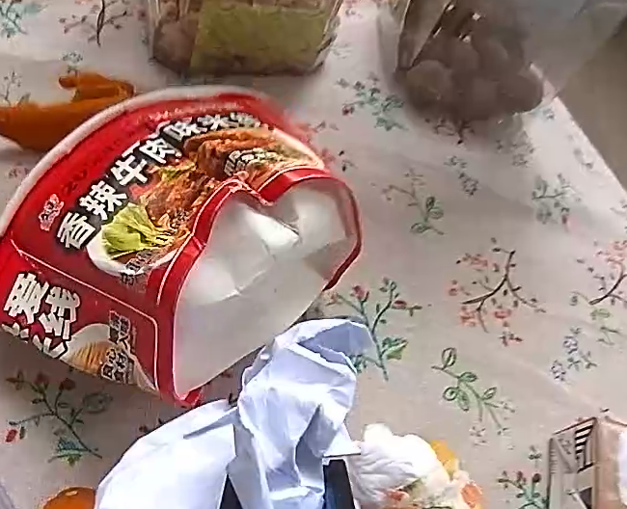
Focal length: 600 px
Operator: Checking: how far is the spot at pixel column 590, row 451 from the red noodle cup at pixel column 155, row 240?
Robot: 18.7 cm.
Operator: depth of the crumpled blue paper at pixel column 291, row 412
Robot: 11.7 cm.
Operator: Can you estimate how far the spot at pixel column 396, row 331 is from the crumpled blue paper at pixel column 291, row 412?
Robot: 13.7 cm.
